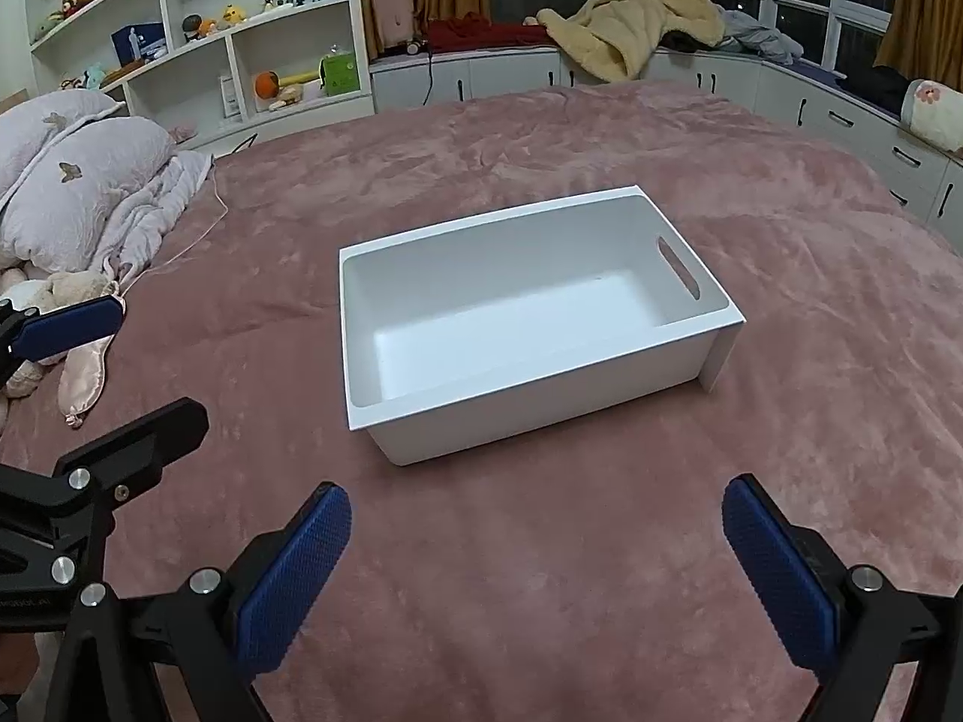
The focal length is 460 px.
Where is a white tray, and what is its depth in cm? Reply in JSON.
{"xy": [462, 419], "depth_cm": 31.9}
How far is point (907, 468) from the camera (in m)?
0.315
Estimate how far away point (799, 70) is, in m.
1.623
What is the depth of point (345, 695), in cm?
22.7
